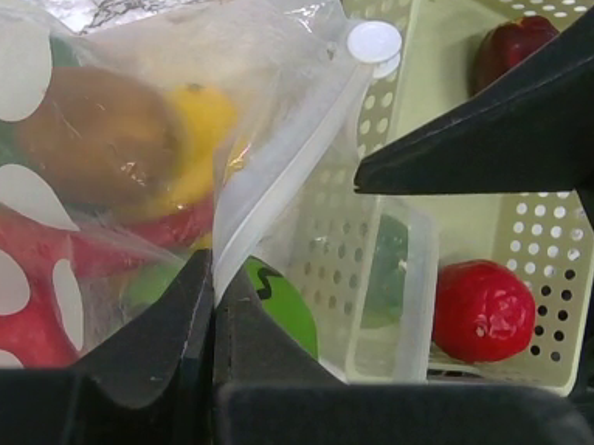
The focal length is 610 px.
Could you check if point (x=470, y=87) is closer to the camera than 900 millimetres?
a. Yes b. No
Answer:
a.
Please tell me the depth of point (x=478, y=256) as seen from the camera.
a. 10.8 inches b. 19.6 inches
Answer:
b.
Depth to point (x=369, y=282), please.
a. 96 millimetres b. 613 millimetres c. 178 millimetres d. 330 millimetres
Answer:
d.
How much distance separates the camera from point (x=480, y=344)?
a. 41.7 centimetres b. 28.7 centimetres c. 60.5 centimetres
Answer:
a.
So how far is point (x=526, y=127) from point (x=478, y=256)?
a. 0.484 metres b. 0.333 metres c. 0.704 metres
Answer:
b.
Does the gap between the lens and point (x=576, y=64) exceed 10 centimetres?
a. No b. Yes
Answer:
b.
